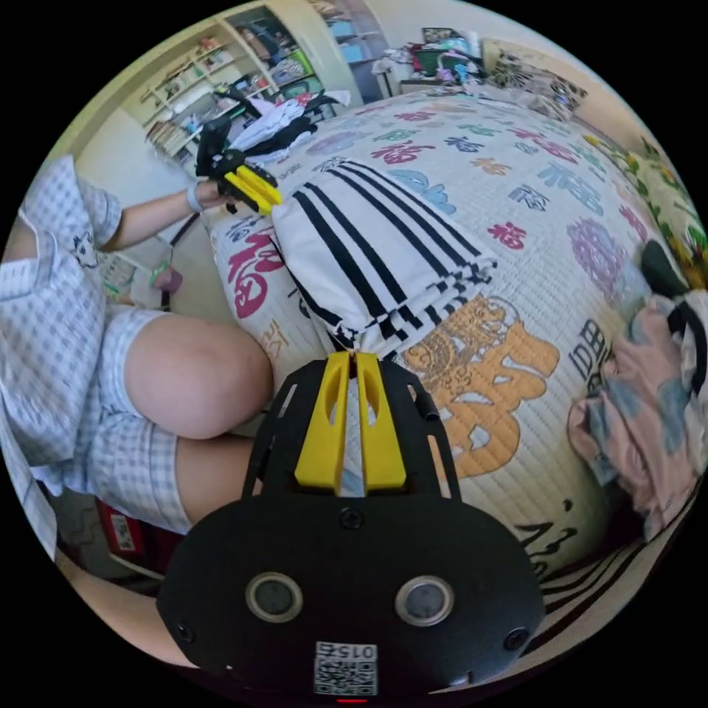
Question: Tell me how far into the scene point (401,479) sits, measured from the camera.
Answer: approximately 2.3 in

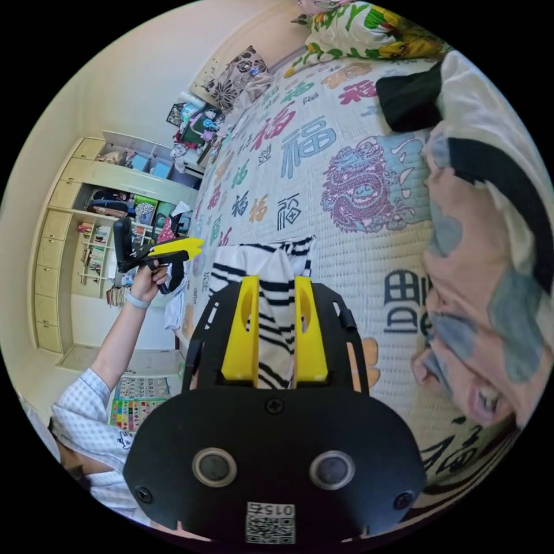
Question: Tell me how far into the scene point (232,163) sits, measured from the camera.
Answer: approximately 20.2 in

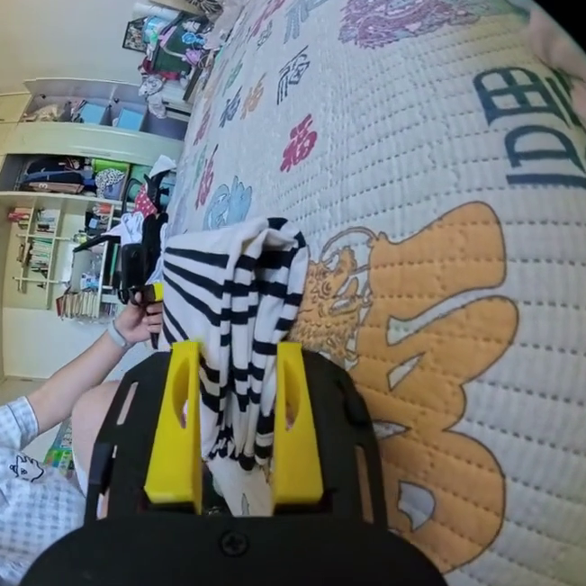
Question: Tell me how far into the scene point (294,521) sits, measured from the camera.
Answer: approximately 1.6 in

